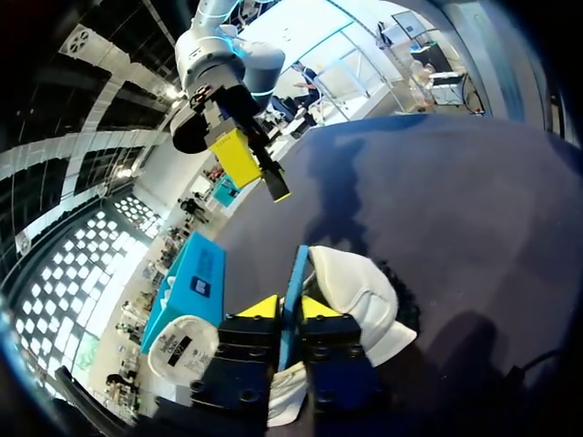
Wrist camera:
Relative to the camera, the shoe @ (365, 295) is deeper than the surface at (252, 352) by 0.04 m.
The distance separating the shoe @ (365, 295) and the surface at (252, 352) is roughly 0.08 m.
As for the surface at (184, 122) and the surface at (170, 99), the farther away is the surface at (170, 99).
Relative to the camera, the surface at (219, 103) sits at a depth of 0.14 m.
